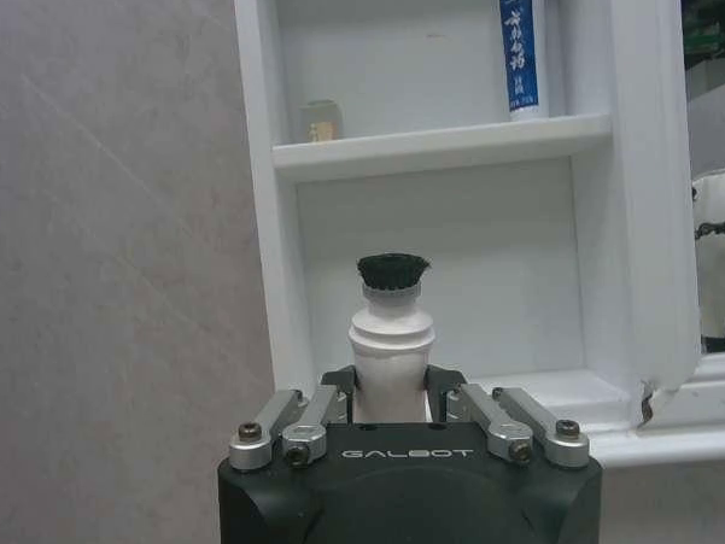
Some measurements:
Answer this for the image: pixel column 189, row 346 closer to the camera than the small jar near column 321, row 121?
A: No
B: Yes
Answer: A
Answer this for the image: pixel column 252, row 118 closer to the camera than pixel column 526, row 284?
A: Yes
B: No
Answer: A
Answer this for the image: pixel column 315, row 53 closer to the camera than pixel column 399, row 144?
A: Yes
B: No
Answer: B
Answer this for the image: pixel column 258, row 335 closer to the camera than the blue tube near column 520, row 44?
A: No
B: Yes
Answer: A
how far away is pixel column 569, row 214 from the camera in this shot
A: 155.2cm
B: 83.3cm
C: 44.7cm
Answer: C
